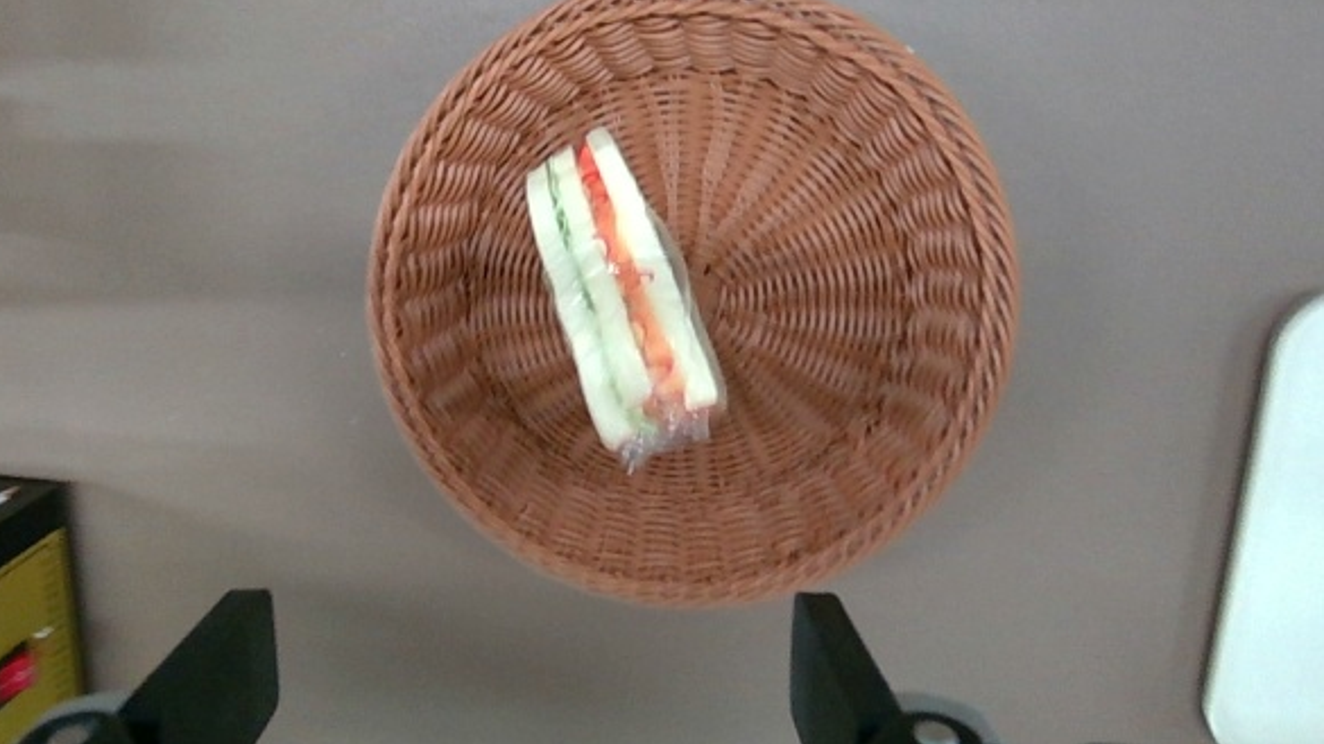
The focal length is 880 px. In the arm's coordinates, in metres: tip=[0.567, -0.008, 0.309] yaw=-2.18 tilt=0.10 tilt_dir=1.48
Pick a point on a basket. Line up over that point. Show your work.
Basket: pixel (849, 177)
Spot straight below the gripper: (611, 359)
Error right in the picture ≈ 0.107 m
Error up in the picture ≈ 0.064 m
Picture right, in the arm's axes = (cos(yaw), sin(yaw)) = (cos(-2.18), sin(-2.18)) = (-0.572, -0.820)
Picture up, in the arm's axes = (-sin(yaw), cos(yaw)) = (0.820, -0.572)
Move = error right * picture right + error up * picture up = 0.107 * (-0.572, -0.820) + 0.064 * (0.820, -0.572) = (-0.009, -0.124) m
New position = tip + move = (0.567, -0.008) + (-0.009, -0.124) = (0.558, -0.132) m
Length of the move = sqrt((-0.009)^2 + (-0.124)^2) = 0.124 m
Lined up to begin with (within 0.02 m)? 0.124 >= 0.02, so no
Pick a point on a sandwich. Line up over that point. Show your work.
Sandwich: pixel (621, 308)
Spot straight below the gripper: (611, 359)
Error right in the picture ≈ 0.003 m
Error up in the picture ≈ 0.017 m
Picture right, in the arm's axes = (cos(yaw), sin(yaw)) = (cos(-2.18), sin(-2.18)) = (-0.572, -0.820)
Picture up, in the arm's axes = (-sin(yaw), cos(yaw)) = (0.820, -0.572)
Move = error right * picture right + error up * picture up = 0.003 * (-0.572, -0.820) + 0.017 * (0.820, -0.572) = (0.012, -0.012) m
New position = tip + move = (0.567, -0.008) + (0.012, -0.012) = (0.579, -0.020) m
Length of the move = sqrt(0.012^2 + (-0.012)^2) = 0.017 m
Lined up to begin with (within 0.02 m)? 0.017 < 0.02, so yes
